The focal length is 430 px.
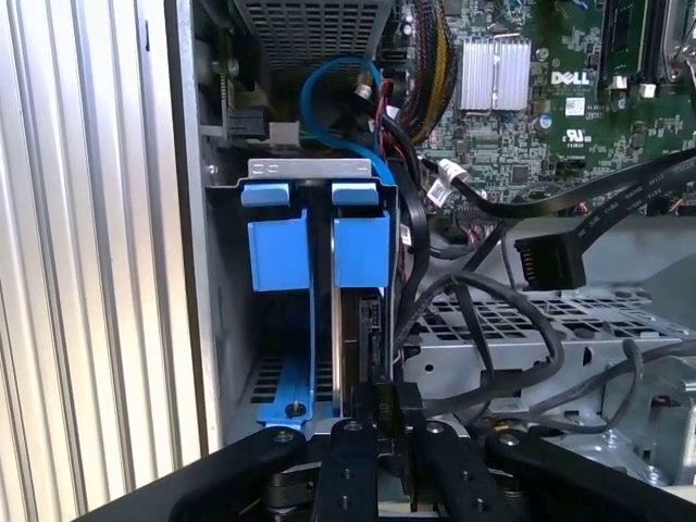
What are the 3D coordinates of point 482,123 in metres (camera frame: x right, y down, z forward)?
(0.089, -0.095, 0.286)

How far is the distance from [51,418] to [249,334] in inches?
8.23

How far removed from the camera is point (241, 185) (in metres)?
0.156

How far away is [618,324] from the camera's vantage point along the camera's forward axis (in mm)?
261

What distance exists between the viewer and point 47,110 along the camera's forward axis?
28.8cm

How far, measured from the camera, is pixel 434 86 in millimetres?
212

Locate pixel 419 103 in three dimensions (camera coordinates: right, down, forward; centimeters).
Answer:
(3.6, -8.3, 21.9)

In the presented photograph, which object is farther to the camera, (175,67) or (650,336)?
(650,336)

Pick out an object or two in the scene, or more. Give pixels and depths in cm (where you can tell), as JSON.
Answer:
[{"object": "loose black connector", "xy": [547, 258], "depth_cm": 10.6}, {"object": "motherboard", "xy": [510, 141], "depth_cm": 28.9}, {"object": "disk", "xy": [357, 327], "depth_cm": 17.1}, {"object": "blue cable", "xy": [326, 82]}, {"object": "small black plug", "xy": [394, 400], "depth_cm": 14.8}]

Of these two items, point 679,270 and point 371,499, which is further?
point 679,270

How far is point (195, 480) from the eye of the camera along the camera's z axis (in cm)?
9.3

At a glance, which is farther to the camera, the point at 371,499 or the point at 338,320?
the point at 338,320

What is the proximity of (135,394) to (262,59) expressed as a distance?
269mm

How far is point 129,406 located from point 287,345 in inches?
5.65

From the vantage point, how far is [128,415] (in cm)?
33.1

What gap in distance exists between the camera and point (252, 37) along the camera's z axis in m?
0.169

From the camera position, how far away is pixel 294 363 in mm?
260

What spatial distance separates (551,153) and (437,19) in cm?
14.0
